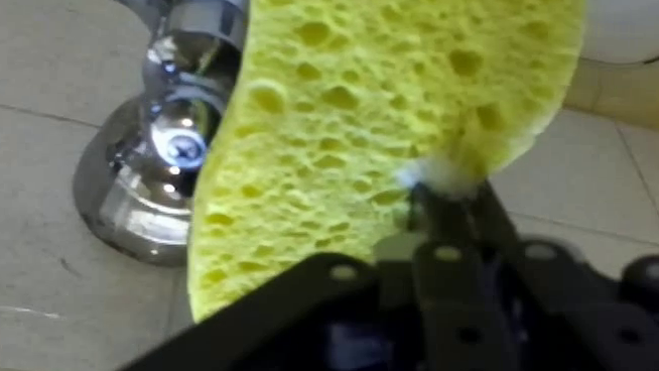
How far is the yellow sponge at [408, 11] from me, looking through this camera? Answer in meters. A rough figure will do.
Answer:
0.14
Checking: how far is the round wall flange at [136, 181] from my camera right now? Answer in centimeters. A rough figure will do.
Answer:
25
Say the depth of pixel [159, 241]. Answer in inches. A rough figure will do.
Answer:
10
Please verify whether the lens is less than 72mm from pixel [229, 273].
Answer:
no
